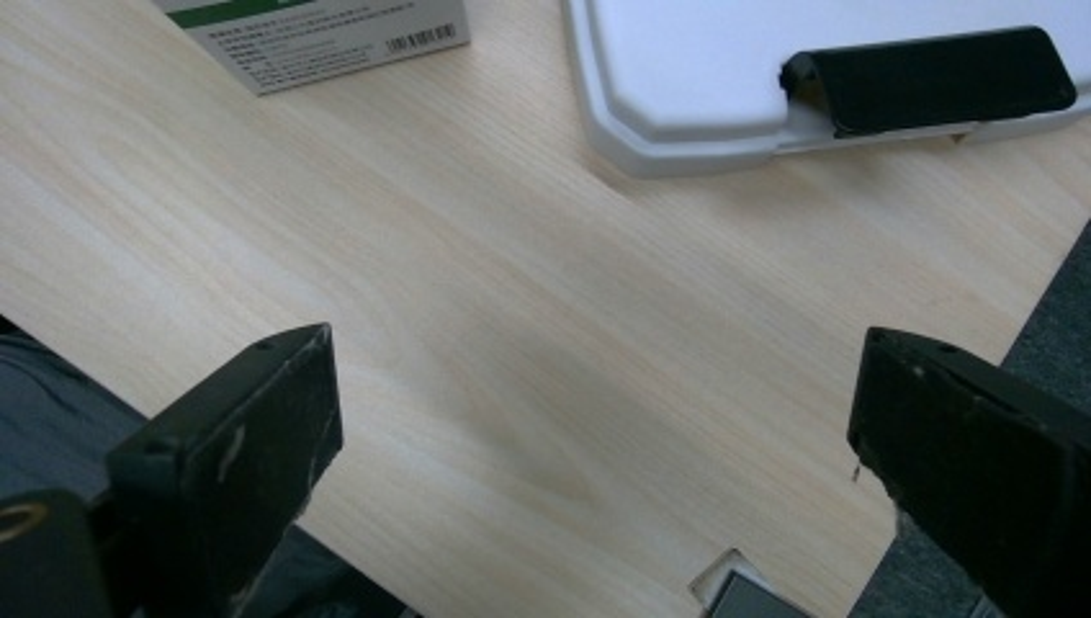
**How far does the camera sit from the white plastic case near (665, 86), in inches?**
6.4

